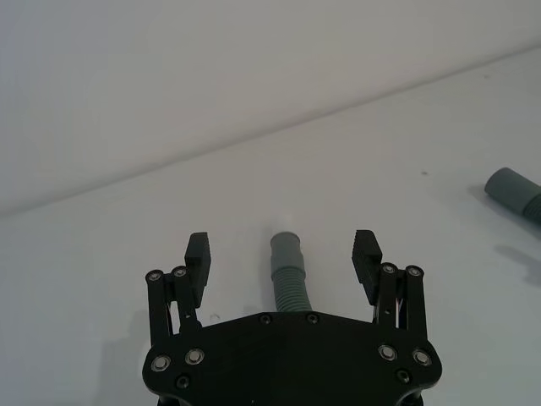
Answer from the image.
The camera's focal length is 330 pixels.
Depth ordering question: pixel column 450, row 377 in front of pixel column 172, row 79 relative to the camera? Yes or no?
yes
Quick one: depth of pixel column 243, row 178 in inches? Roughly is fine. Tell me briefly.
13 inches or so.
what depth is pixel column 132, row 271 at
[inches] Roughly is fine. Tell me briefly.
The depth is 11 inches.
